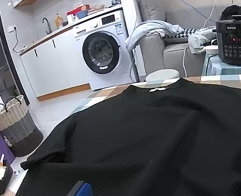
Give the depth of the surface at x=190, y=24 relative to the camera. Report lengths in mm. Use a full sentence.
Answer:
The surface at x=190, y=24 has a depth from the camera of 2373 millimetres.
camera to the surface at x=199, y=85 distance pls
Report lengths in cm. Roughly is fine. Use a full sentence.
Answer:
The depth of the surface at x=199, y=85 is 53 centimetres.
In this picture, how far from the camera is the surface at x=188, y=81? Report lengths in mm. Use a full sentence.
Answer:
From the viewpoint of this photo, the surface at x=188, y=81 is 580 millimetres away.
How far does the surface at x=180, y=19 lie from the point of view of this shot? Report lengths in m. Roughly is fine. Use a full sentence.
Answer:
Measured from the camera, the surface at x=180, y=19 is 2.40 metres away.
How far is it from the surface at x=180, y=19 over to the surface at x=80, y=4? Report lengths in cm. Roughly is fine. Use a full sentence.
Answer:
The surface at x=80, y=4 lies at a distance from the surface at x=180, y=19 of about 172 centimetres.
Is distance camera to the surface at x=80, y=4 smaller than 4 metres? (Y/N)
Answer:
Y
